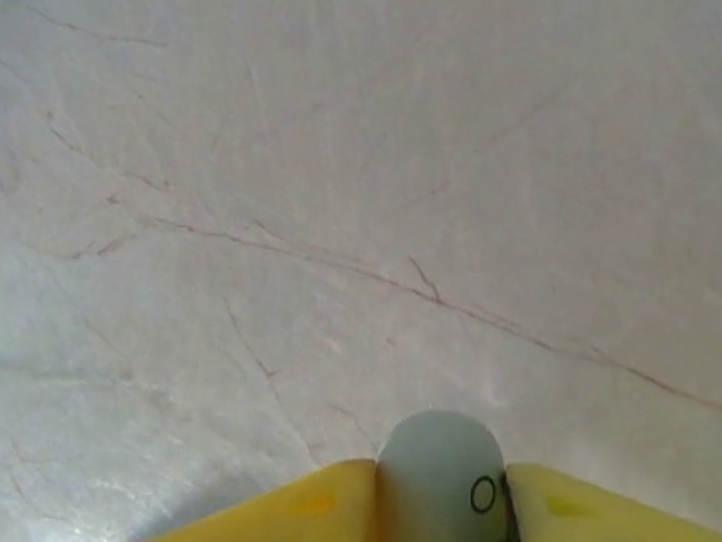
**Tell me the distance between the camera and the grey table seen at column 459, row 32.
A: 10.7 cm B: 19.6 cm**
A

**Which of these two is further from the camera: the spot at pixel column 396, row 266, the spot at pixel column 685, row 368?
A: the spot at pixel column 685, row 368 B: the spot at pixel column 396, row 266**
B

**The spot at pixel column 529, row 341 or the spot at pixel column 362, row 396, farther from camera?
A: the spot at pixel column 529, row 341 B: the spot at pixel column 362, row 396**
B

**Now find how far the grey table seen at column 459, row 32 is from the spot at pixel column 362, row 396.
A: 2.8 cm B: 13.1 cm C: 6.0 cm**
C

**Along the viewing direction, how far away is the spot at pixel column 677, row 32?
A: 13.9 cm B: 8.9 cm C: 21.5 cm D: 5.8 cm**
B

